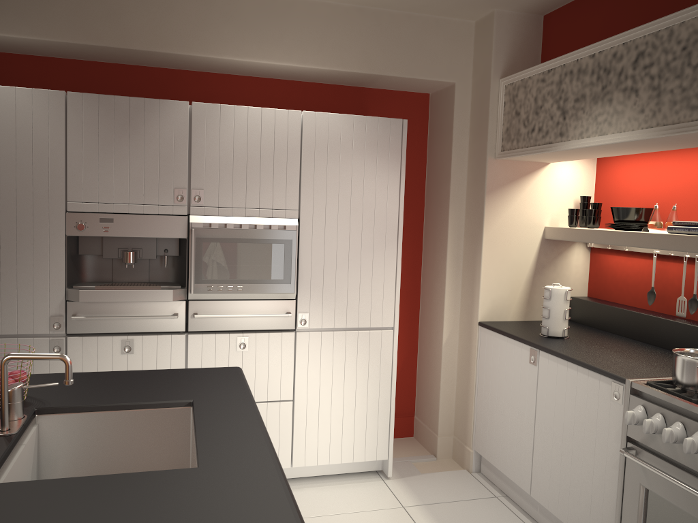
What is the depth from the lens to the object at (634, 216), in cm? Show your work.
Edge pixels: (612, 214), (650, 215)
Actual size across the view ≈ 23.0 cm
Size in pixels = sqrt((650 - 612)^2 + (215 - 214)^2) = 38 px
Focal length ≈ 600 px
Distance from the camera = focal length * actual size / size in pixels = 600 * 23.0 / 38 = 363.2 cm
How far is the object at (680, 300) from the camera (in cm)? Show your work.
Edge pixels: (685, 254), (678, 316)
Actual size across the view ≈ 35.8 cm
Size in pixels = sqrt((685 - 678)^2 + (316 - 254)^2) = 62 px
Distance from the camera = focal length * actual size / size in pixels = 600 * 35.8 / 62 = 346.5 cm
